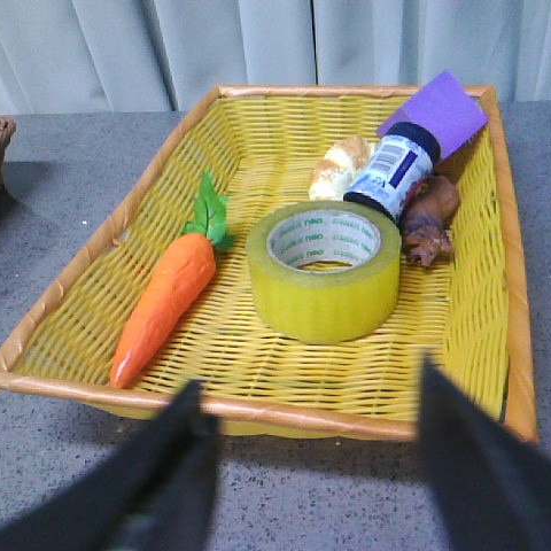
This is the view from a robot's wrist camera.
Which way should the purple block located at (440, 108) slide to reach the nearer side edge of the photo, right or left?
right
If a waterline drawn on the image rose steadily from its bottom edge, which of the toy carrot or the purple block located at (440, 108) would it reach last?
the purple block
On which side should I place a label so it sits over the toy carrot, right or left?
left
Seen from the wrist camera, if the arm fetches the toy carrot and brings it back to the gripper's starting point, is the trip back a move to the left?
no
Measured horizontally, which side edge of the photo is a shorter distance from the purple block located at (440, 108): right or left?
right
